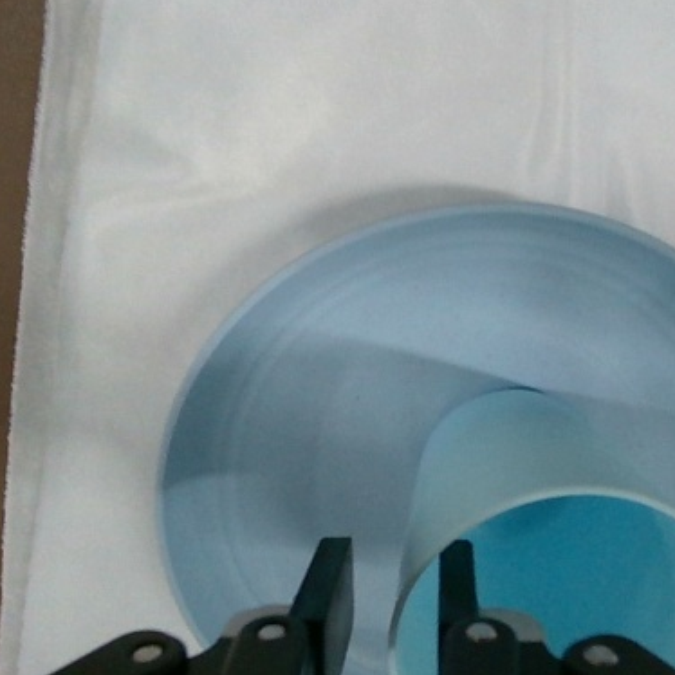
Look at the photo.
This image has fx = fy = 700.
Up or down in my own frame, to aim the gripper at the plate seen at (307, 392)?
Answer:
Up.
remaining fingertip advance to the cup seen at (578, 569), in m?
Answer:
0.042 m.
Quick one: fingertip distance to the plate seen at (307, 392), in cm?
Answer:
7.5 cm.
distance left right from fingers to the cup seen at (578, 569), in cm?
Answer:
Right by 5.2 cm.
